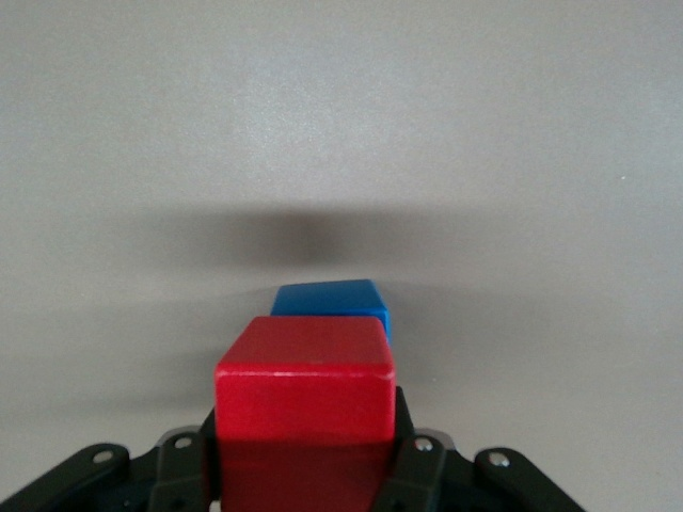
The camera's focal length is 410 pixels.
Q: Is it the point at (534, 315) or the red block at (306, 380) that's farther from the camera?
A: That's the point at (534, 315).
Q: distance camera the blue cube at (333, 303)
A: About 0.18 meters from the camera.
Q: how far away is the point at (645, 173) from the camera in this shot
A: The camera is 0.21 meters from the point at (645, 173).
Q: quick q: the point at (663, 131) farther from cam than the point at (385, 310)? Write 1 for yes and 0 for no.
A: 1
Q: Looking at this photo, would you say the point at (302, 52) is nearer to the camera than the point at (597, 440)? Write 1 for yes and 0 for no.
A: 1
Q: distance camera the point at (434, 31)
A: The point at (434, 31) sits about 0.19 meters away.
